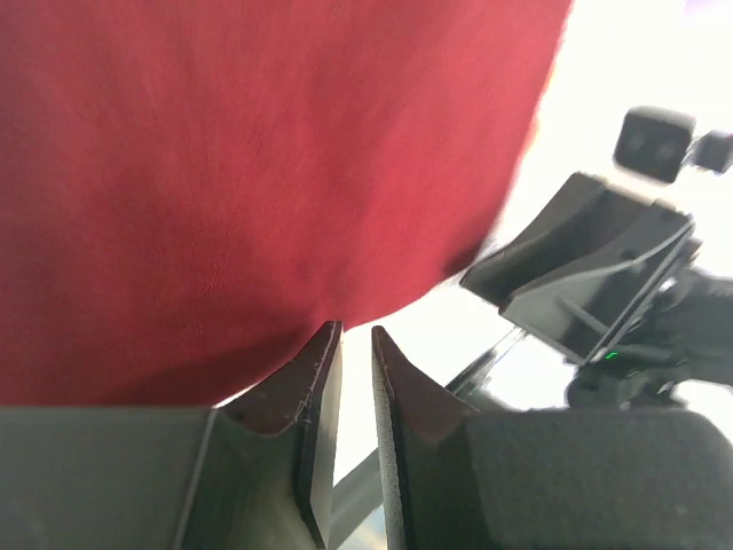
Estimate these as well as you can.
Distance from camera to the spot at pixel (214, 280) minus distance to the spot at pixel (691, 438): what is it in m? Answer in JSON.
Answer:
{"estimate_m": 0.096}
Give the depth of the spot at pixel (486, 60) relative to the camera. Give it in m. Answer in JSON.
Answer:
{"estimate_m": 0.189}
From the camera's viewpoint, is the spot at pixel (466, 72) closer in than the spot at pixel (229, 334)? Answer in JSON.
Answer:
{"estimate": false}
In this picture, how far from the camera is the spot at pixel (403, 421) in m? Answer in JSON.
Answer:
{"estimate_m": 0.071}
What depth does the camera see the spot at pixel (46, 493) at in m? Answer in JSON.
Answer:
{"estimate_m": 0.030}
